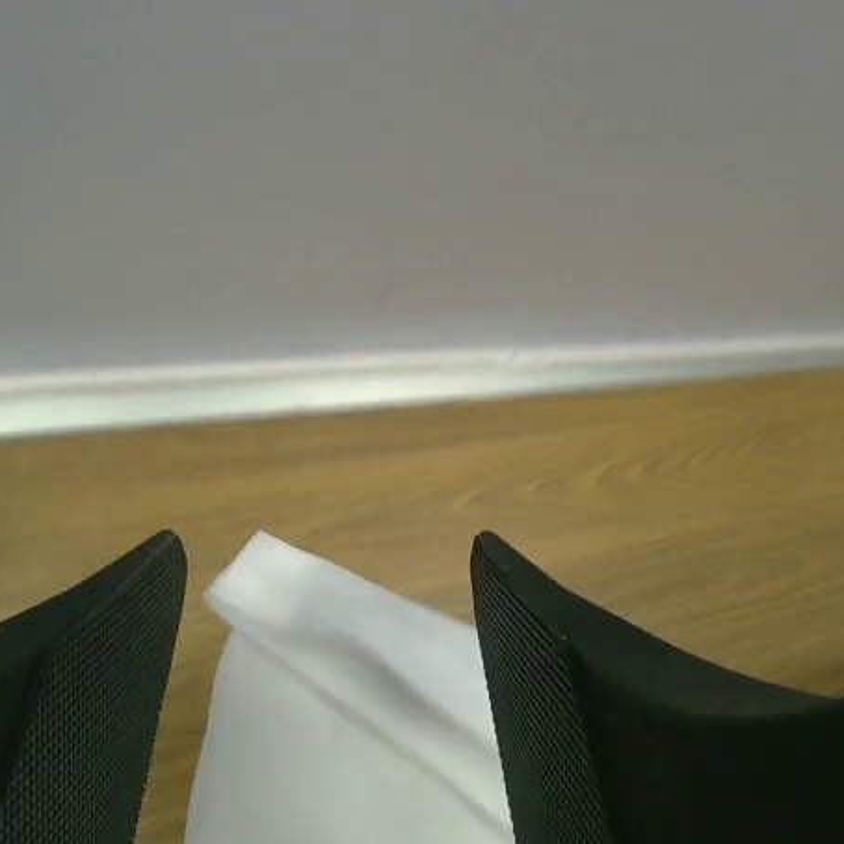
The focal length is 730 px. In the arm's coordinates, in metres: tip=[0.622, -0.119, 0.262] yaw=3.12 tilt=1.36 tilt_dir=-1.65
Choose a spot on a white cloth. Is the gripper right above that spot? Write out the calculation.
White cloth: at (352, 772)
Where the gripper would land: (212, 707)
Error right in the image: about 0.070 m
Error up in the image: about -0.028 m
Image right, in the arm's axes = (cos(yaw), sin(yaw)) = (cos(3.12), sin(3.12)) = (-1.000, 0.022)
Image up, in the arm's axes = (-sin(yaw), cos(yaw)) = (-0.022, -1.000)
Move = error right * image right + error up * image up = 0.070 * (-1.000, 0.022) + (-0.028) * (-0.022, -1.000) = (-0.069, 0.030) m
New position = tip + move = (0.622, -0.119) + (-0.069, 0.030) = (0.553, -0.089) m
Length of the move = sqrt((-0.069)^2 + 0.030^2) = 0.075 m
Lined up (within 0.02 m)? 0.075 >= 0.02, so no
